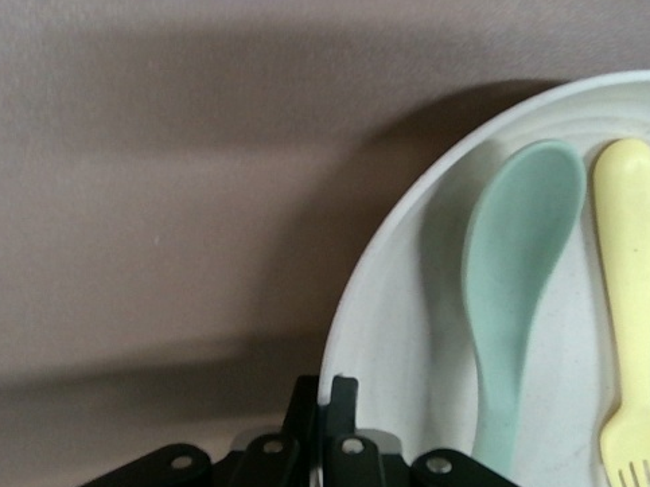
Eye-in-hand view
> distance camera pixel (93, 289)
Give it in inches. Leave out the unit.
5.8
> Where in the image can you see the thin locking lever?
Not found.
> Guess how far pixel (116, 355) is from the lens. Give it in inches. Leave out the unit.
6.1
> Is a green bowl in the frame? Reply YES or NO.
NO.
